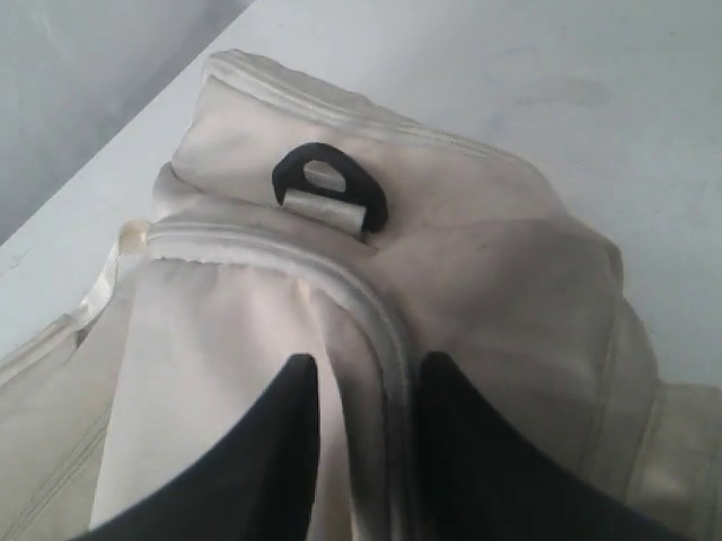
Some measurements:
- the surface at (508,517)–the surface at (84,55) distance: 63 cm
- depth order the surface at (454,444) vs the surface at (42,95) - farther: the surface at (42,95)
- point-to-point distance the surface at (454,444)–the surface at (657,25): 47 cm
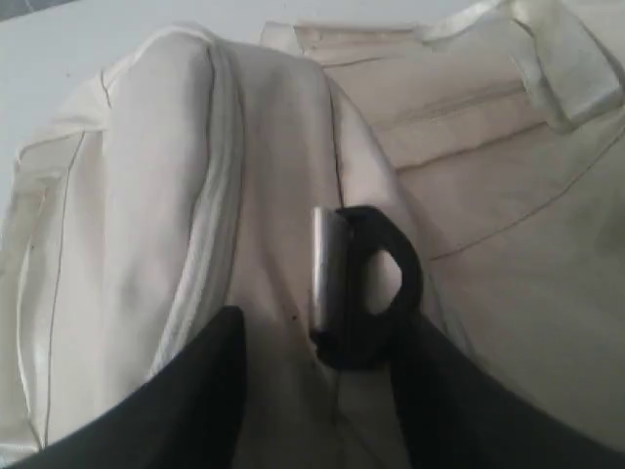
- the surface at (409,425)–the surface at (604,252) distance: 23 cm
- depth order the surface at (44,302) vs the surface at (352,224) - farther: the surface at (44,302)
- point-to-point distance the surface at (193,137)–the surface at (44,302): 16 cm
